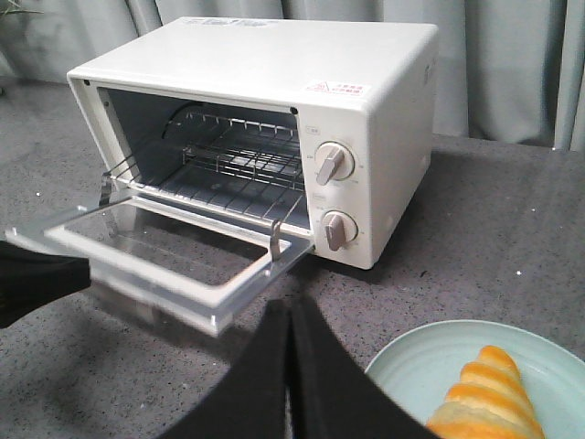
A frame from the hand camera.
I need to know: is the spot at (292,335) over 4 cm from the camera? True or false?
true
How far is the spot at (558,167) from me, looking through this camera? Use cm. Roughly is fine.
58 cm
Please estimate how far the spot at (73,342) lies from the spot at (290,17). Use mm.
563 mm
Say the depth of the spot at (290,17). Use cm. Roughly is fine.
73 cm
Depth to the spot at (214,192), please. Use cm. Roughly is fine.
58 cm
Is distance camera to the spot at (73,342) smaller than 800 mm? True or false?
true
